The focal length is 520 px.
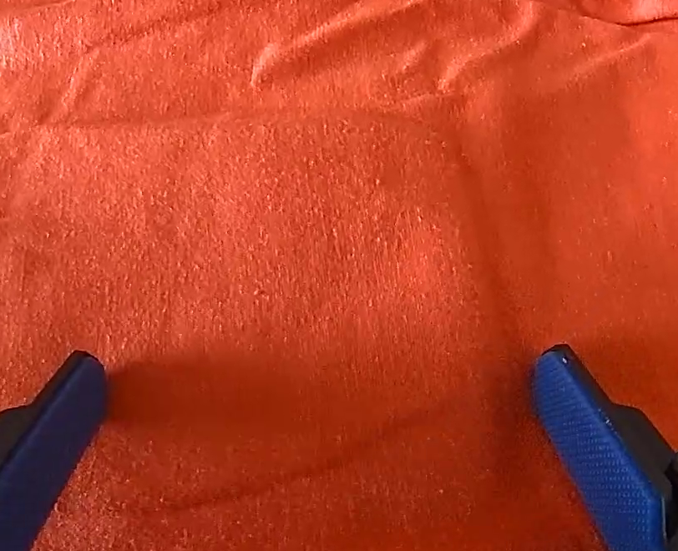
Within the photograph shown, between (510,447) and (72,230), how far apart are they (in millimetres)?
118

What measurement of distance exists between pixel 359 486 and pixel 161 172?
91mm

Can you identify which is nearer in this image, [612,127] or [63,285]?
[63,285]

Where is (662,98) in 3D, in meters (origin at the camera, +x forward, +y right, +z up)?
(0.142, 0.110, 0.056)

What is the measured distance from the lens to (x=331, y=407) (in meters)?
0.107

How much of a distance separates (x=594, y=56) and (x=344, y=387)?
133mm

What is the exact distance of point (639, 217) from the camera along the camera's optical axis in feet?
0.424

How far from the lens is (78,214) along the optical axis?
124 mm

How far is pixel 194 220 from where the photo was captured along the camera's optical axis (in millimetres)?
124

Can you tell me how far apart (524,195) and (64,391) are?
116 millimetres

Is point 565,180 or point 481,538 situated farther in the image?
point 565,180

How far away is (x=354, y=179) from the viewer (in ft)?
0.417

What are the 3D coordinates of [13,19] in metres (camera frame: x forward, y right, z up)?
(0.141, -0.117, 0.088)

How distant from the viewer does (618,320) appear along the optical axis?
116mm

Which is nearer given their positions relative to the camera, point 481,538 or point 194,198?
point 481,538

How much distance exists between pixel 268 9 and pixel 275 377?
0.356ft

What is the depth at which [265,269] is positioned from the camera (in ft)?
0.392

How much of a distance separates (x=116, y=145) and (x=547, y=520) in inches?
5.63

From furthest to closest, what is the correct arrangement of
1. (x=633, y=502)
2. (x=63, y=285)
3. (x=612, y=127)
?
(x=612, y=127) > (x=63, y=285) > (x=633, y=502)

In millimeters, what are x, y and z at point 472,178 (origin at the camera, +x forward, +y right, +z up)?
(127, 34, 24)

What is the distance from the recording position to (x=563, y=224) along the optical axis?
0.410 feet

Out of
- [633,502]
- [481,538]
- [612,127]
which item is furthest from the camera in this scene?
[612,127]

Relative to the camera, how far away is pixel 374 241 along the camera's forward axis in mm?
122
